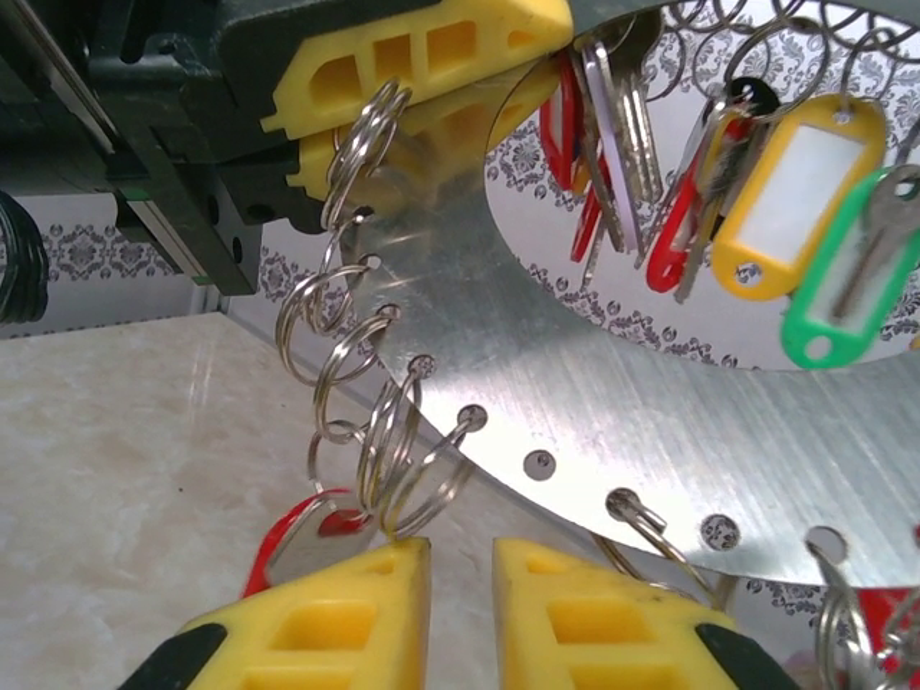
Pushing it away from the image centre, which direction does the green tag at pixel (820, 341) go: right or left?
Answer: right
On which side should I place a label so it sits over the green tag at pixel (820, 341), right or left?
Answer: right
